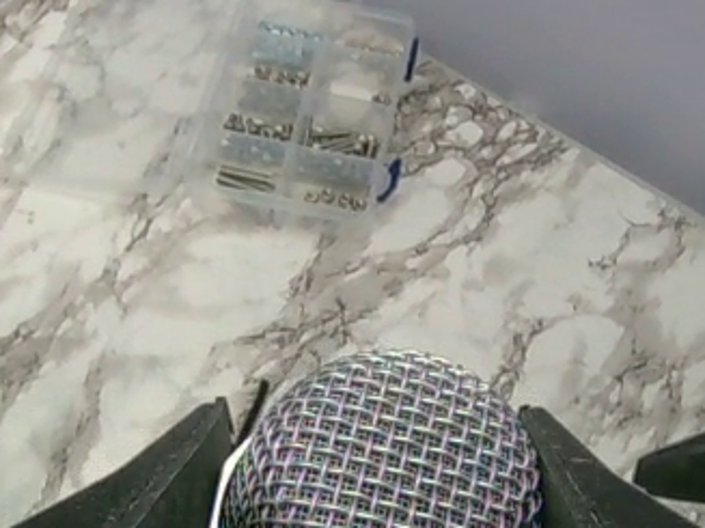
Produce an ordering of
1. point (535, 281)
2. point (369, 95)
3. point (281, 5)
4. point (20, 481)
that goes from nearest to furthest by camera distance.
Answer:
point (20, 481)
point (535, 281)
point (369, 95)
point (281, 5)

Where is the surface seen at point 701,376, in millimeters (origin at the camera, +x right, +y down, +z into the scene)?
(245, 79, 572)

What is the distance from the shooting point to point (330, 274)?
60.4 cm

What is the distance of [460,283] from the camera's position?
60.4cm

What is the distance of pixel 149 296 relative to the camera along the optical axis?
0.589 meters

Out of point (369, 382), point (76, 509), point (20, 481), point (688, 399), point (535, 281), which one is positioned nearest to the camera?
point (76, 509)

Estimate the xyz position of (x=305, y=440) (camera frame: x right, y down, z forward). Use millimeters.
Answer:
(-7, 26, 123)

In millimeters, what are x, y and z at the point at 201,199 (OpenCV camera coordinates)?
(-110, -46, 633)

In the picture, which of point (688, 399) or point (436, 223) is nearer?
point (688, 399)

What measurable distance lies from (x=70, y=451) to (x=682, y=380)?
40.9 cm

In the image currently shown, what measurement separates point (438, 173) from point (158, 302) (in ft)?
0.757

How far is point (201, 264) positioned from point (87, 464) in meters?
0.157

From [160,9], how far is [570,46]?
1.112ft

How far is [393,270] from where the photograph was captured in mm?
607

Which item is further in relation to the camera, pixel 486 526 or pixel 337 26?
pixel 337 26

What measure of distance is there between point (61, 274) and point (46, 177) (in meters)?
0.085

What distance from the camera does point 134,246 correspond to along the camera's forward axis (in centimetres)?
60.9

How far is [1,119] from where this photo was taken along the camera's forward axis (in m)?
0.663

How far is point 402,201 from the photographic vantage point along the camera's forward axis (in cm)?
63.9

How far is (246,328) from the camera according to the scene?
0.579m

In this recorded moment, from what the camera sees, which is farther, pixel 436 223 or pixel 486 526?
pixel 436 223

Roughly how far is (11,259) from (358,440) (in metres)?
0.534

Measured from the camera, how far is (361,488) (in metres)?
0.118
